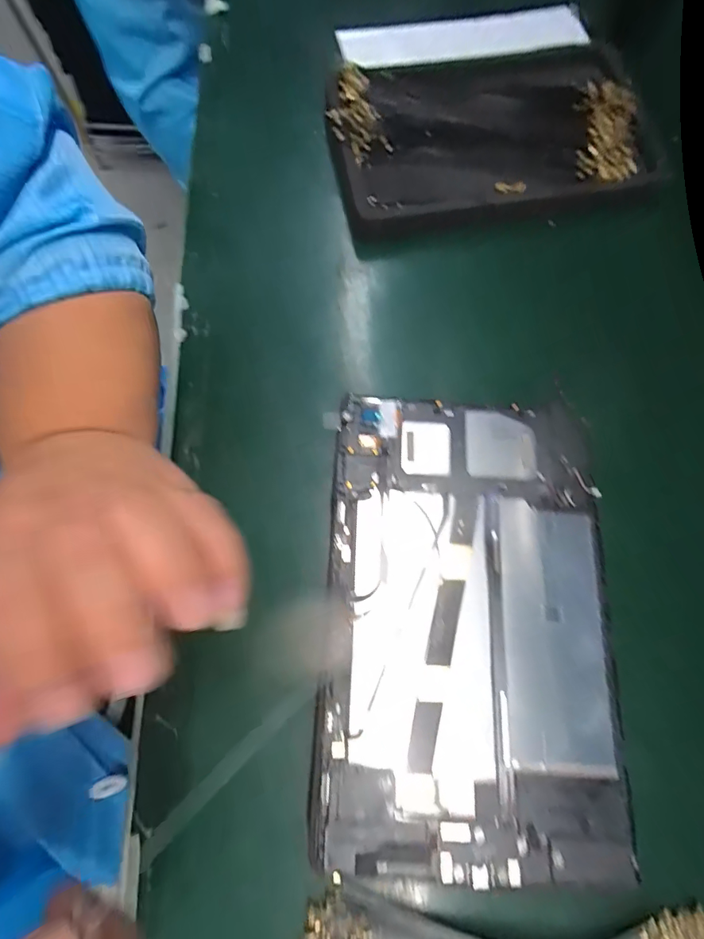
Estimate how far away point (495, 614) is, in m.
0.238
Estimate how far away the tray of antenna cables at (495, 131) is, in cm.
36.2
